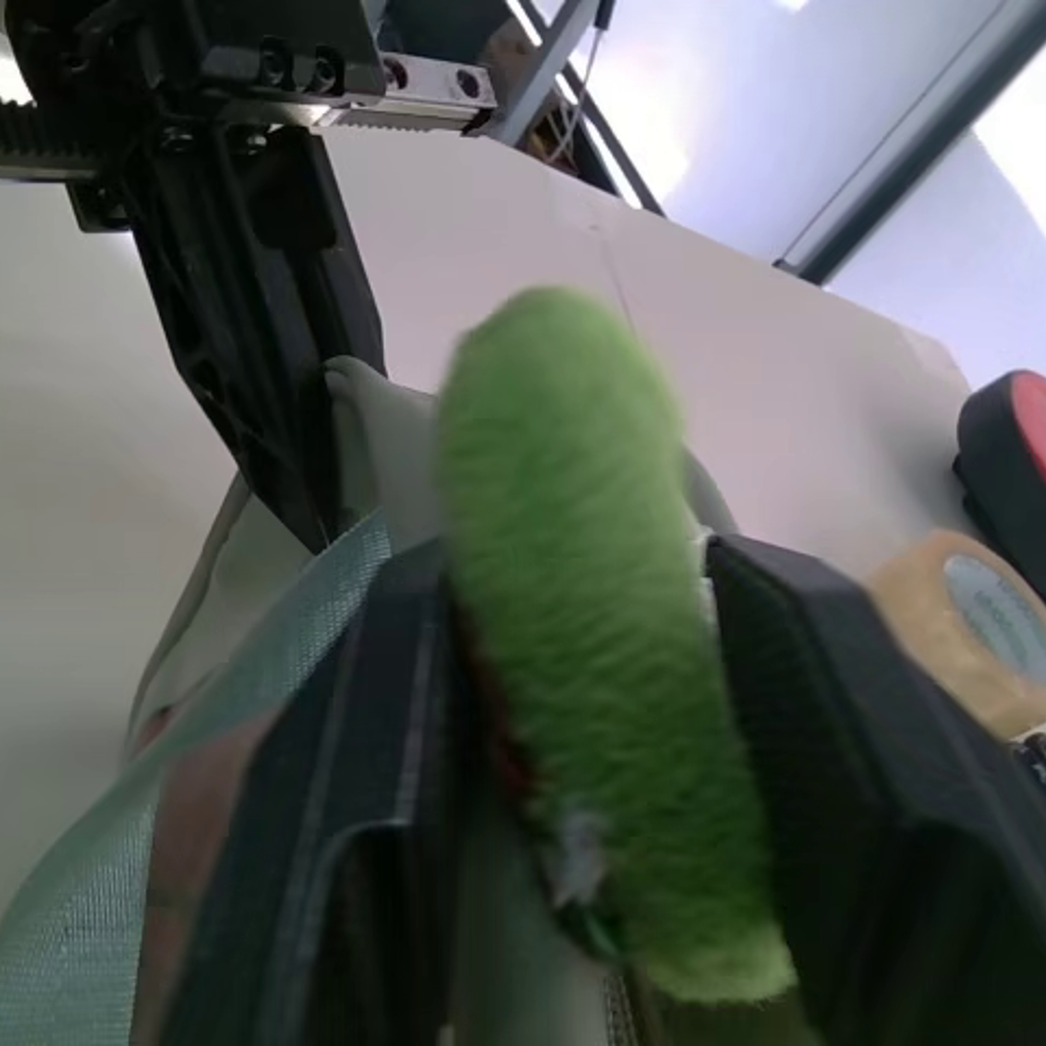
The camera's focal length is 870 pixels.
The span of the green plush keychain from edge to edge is 2.0 centimeters.
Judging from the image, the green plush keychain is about 6.7 centimeters long.
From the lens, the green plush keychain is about 7.5 centimeters away.
